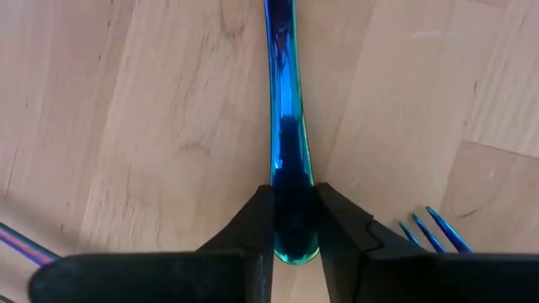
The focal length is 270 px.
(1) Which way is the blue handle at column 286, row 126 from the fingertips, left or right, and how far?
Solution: 0.005 metres to the left
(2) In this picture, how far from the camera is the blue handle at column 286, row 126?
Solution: 0.097 metres
